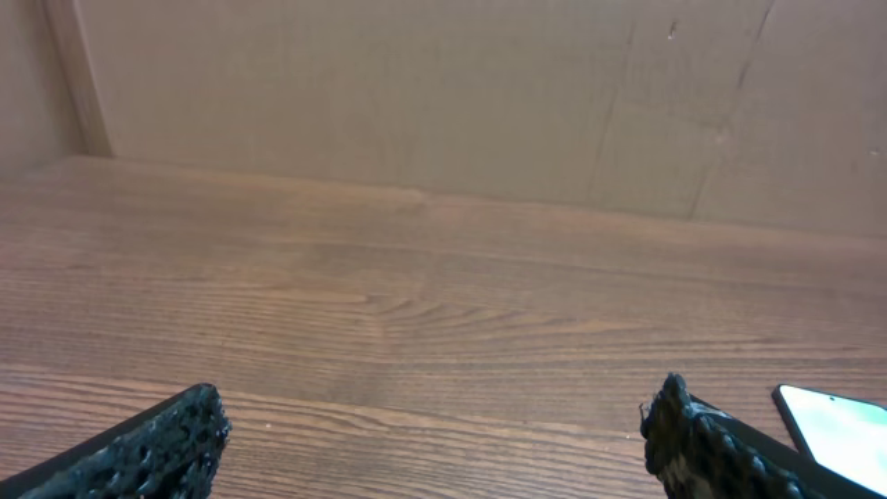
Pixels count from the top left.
The Euclidean distance from the gripper fingertips to the phone is 0.36m.
